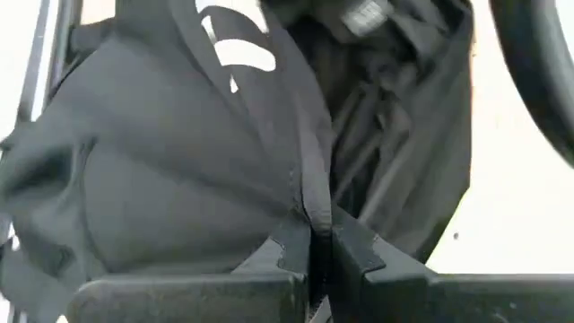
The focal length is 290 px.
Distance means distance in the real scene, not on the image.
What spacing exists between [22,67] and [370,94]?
414mm

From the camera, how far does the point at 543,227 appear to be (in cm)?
30.7

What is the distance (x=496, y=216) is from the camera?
31.1 cm

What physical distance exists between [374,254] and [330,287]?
0.026 m

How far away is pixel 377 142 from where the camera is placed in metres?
0.288

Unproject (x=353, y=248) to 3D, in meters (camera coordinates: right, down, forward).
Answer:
(0.015, 0.020, 0.069)

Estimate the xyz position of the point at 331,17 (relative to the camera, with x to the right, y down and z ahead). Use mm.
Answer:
(43, -150, 296)

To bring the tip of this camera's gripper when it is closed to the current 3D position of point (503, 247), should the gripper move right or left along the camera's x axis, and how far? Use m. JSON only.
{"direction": "right", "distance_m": 0.216}

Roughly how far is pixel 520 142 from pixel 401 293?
38.3 centimetres

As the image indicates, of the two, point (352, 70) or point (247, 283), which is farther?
point (352, 70)

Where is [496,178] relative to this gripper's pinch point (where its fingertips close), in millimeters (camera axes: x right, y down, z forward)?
(221, -3, 211)

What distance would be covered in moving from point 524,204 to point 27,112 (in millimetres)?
571

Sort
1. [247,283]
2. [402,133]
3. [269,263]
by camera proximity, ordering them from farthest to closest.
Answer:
1. [402,133]
2. [269,263]
3. [247,283]

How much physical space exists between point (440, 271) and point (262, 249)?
0.971 ft

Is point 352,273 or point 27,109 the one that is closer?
point 352,273

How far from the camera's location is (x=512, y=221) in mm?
309

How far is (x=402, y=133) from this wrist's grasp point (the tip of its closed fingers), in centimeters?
21.0

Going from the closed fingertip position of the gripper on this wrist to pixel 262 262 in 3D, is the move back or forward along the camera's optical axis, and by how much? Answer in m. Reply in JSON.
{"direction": "back", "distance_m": 0.047}

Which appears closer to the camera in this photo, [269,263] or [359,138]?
[269,263]

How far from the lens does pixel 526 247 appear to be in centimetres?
30.2

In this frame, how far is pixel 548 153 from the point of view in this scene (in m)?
0.327

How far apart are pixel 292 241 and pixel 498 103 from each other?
0.377 meters

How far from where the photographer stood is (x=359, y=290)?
6.1 centimetres

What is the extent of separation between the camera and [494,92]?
0.345 m

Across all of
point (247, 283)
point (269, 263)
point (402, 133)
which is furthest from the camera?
point (402, 133)

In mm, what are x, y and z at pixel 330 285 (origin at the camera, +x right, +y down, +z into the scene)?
(12, 35, 84)

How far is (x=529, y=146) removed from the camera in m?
0.329
